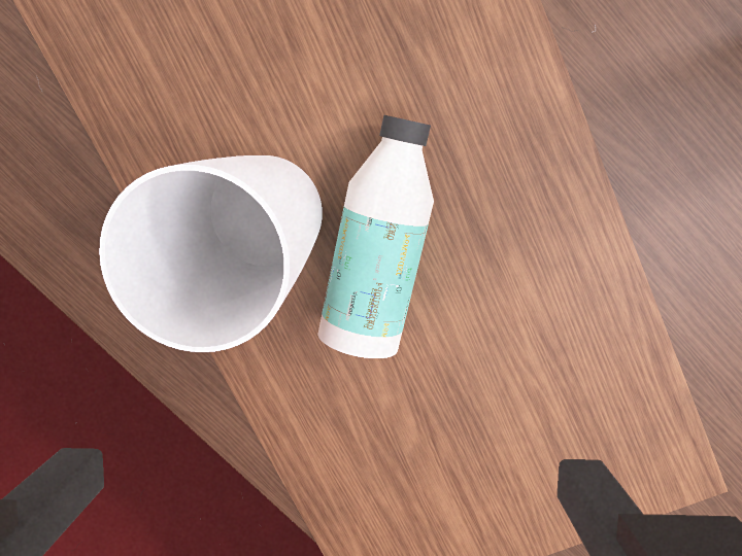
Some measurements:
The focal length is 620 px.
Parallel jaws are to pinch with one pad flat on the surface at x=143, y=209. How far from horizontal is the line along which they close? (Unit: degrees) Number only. 1
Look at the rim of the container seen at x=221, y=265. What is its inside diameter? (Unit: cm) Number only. 8
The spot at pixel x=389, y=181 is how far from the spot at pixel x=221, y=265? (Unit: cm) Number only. 12
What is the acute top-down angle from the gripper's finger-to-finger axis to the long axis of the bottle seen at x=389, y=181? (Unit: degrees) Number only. 79
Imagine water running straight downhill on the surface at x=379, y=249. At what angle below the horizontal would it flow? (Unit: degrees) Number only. 1
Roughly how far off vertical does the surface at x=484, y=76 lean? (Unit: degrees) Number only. 90
